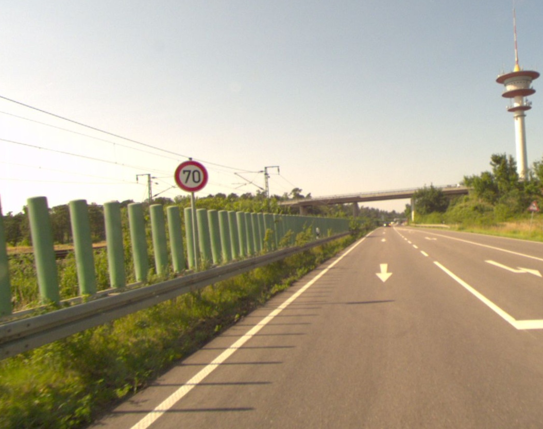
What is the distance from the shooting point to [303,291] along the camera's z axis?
11645 mm

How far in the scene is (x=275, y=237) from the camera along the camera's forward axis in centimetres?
1610

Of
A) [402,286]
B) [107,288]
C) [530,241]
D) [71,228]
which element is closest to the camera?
[71,228]

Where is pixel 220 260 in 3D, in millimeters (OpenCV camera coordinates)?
(-996, 1045, 10960)

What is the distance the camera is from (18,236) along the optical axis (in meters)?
5.76

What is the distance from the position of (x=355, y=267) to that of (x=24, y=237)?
40.0ft

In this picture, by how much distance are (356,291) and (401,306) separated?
2302 millimetres

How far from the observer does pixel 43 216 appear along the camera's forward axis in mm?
5908

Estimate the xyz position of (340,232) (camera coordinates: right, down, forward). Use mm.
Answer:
(5702, 1433, 36968)

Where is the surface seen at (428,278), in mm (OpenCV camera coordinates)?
(4472, 1827, 12602)

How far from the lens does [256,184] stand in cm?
5445

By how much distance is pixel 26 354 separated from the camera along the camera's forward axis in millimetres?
5075

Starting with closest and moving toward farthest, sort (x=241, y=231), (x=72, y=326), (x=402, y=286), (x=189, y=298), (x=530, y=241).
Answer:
(x=72, y=326), (x=189, y=298), (x=402, y=286), (x=241, y=231), (x=530, y=241)

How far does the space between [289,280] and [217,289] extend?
2899 millimetres

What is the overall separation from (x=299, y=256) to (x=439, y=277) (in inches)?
276

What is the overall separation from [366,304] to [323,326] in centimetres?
193

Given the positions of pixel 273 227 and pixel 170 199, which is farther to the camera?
pixel 273 227

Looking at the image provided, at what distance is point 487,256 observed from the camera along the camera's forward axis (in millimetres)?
18397

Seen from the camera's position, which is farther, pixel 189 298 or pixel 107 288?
pixel 189 298

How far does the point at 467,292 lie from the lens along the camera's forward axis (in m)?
9.77

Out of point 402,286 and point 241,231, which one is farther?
point 241,231

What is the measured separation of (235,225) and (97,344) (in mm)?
6017

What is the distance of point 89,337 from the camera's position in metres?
5.93
